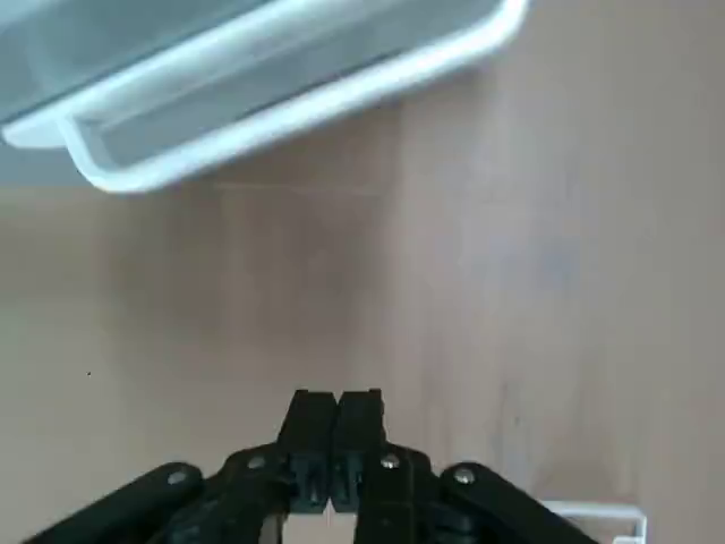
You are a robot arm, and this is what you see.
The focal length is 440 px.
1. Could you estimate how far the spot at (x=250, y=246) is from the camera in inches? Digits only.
16.9
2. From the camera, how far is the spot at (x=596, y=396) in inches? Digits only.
16.4
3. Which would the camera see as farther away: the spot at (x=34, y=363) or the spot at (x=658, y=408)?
spot at (x=34, y=363)
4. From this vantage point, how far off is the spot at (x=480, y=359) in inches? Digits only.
16.6
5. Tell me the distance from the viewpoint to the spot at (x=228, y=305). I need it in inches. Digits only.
17.5
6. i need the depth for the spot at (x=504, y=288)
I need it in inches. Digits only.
16.1
